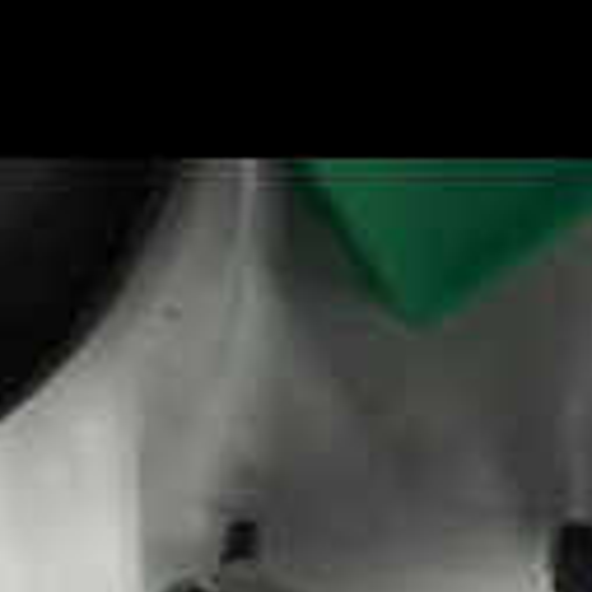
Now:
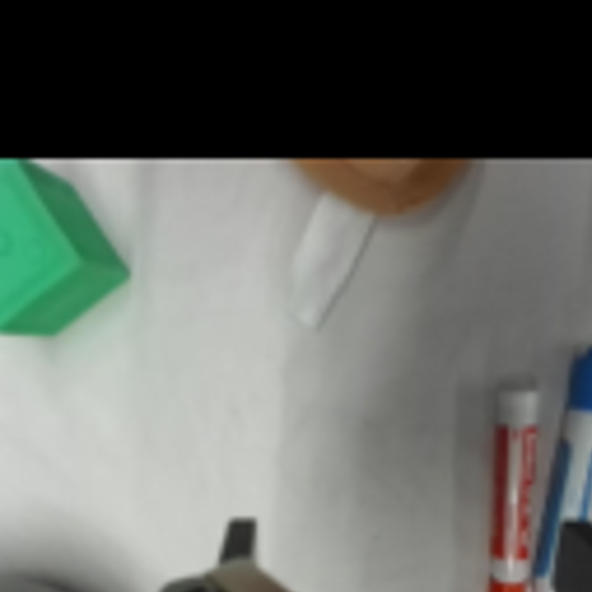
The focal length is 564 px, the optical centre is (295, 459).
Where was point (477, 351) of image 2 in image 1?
out of view
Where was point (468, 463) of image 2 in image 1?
out of view
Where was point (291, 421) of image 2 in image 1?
out of view
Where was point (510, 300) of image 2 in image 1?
out of view
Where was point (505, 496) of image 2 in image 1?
out of view
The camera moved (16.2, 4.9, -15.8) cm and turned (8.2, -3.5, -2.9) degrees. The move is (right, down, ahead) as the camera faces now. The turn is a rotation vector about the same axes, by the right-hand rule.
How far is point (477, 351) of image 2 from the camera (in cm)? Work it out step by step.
Same point in image 1: out of view, so can't triangulate
Depth: about 27.8 cm
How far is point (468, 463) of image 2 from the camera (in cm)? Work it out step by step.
Same point in image 1: out of view, so can't triangulate
Depth: about 28.9 cm
